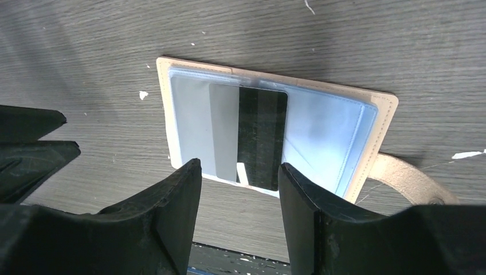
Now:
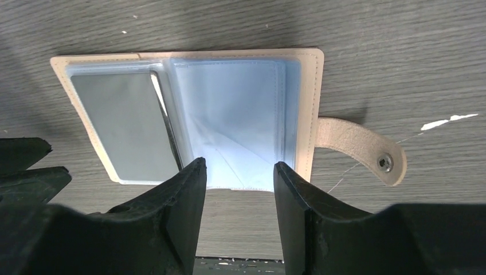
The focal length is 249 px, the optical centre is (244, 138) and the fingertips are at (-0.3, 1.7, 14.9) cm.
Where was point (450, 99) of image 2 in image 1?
[484, 133]
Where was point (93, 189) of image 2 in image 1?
[143, 172]
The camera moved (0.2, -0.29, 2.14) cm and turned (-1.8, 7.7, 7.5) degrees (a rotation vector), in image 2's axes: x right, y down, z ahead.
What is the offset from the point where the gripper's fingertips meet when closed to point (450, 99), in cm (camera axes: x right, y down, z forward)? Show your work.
In image 1: (484, 133)
Lens distortion: small
Without the rotation = (484, 133) rotated by (1.8, -7.7, -7.5) degrees = (424, 100)
Shift in x = 424 − 450 = -26 px
Pixels from centre = 424 − 244 = 180 px
Depth = (focal length × move right − pixels from centre × move ahead) / shift = (249 × 0.2 − 180 × 2.14) / (-26) = (49.8 − 385.2) / (-26) = -335.4 / (-26) = 12.9 cm
Right of the camera = (x − centre x) × depth / focal length = (450 − 244) × 12.9 / 249 = 10.7 cm
Down from the camera = (y − centre y) × depth / focal length = (99 − 138) × 12.9 / 249 = -2.0 cm
From the fingertips = (right, down, depth) − fingertips = (10.7, -2.0, 12.9) − (-0.3, 1.7, 14.9) = (11.0, -3.7, -2.0) cm
Between the fingers? no
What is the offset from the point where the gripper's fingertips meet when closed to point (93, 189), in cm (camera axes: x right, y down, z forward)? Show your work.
In image 1: (143, 172)
Lens distortion: small
Without the rotation = (143, 172) rotated by (1.8, -7.7, -7.5) degrees = (108, 182)
Shift in x = 108 − 93 = 15 px
Pixels from centre = 108 − 244 = -136 px
Depth = (focal length × move right − pixels from centre × move ahead) / shift = (249 × 0.2 − (-136) × 2.14) / 15 = (49.8 − (-291.04)) / 15 = 340.84 / 15 = 22.7 cm
Right of the camera = (x − centre x) × depth / focal length = (93 − 244) × 22.7 / 249 = -13.8 cm
Down from the camera = (y − centre y) × depth / focal length = (189 − 138) × 22.7 / 249 = 4.6 cm
From the fingertips = (right, down, depth) − fingertips = (-13.8, 4.6, 22.7) − (-0.3, 1.7, 14.9) = (-13.5, 2.9, 7.8) cm
Between the fingers? no
